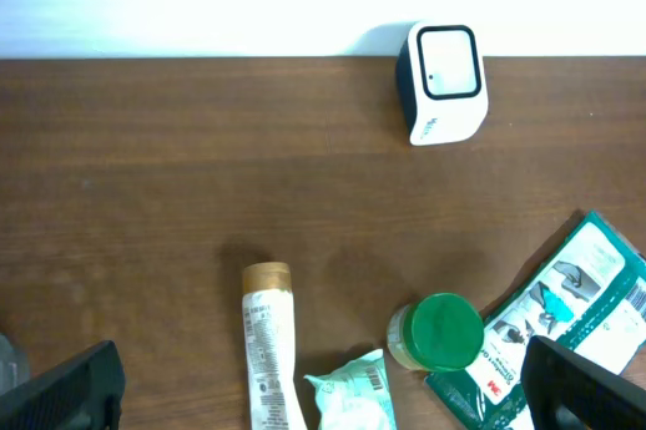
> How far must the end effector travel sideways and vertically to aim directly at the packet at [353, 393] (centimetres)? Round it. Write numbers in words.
right by three centimetres / down by twenty-three centimetres
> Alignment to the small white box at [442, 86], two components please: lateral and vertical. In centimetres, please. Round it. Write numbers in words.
right by thirteen centimetres / up by one centimetre
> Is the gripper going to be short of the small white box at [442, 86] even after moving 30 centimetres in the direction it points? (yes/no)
yes
